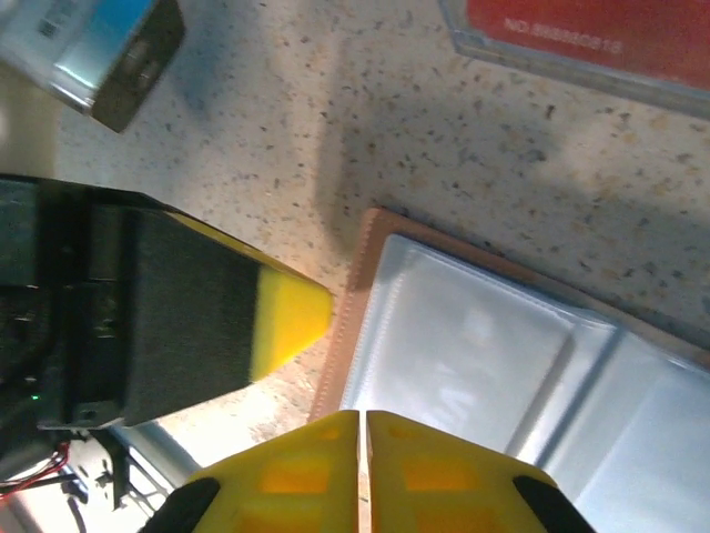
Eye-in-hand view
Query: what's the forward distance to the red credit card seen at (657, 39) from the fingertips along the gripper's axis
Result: 3.5 cm
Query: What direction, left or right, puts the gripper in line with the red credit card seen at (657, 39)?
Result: Right
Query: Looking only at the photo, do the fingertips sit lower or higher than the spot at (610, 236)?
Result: Lower
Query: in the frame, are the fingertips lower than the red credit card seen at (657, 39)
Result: Yes
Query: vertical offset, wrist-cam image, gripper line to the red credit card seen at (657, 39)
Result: Up: 7.6 cm
